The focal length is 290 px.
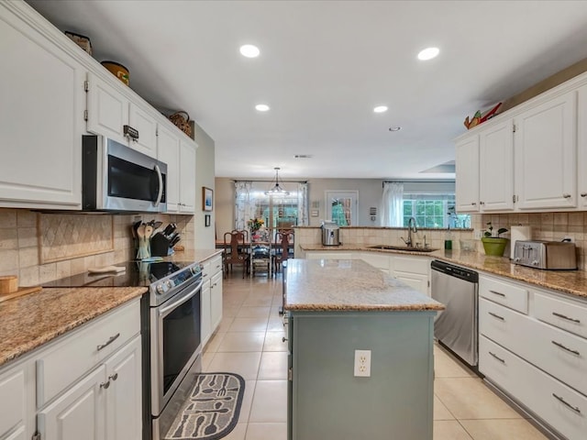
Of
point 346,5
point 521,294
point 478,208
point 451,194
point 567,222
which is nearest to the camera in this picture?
point 346,5

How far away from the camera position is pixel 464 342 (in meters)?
2.43

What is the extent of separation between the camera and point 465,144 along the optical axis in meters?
2.99

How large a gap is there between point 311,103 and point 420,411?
2.56 m

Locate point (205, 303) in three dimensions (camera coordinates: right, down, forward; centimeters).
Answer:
(-80, 77, 262)

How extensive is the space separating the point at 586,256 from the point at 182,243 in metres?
3.60

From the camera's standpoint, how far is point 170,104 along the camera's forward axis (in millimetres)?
2809

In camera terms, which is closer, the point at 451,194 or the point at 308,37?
the point at 308,37

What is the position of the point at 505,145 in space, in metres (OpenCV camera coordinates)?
(1.81, -0.64, 2.44)

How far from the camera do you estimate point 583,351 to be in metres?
1.49

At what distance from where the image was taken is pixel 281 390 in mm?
2139

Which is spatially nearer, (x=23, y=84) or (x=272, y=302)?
(x=23, y=84)

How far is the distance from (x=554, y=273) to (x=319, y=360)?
1859mm

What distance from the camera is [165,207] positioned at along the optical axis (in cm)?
231

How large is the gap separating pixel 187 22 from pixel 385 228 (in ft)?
11.3

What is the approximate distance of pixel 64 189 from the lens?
138 cm

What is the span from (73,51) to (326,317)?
1787mm

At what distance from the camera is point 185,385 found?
79.8 inches

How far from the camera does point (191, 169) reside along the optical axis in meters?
3.09

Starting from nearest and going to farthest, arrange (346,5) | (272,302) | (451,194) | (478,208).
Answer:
(346,5) → (478,208) → (272,302) → (451,194)

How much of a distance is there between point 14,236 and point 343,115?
2876mm

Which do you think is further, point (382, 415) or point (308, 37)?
point (308, 37)

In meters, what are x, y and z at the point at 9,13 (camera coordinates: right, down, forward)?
(-1.12, -0.81, 1.13)
